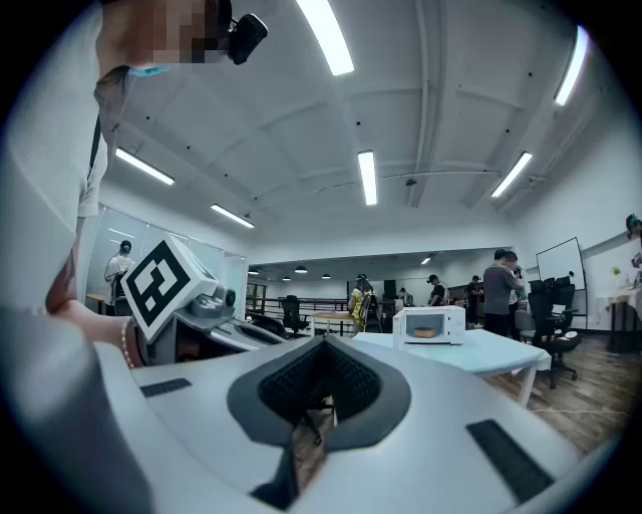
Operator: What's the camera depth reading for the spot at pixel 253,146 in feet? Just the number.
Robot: 7.8
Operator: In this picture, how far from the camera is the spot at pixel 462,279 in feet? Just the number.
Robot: 14.9
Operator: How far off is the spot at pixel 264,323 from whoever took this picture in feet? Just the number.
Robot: 2.9
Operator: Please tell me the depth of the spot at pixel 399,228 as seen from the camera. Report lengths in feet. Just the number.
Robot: 11.9
